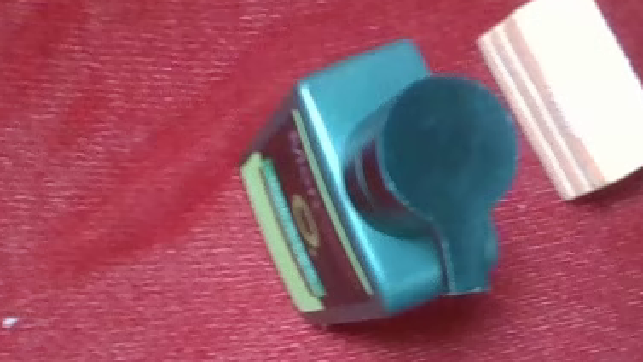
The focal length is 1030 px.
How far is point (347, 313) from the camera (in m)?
0.289
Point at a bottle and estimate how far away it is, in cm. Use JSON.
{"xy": [377, 173], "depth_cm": 21.9}
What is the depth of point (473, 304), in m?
0.359
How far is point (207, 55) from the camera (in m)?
0.347
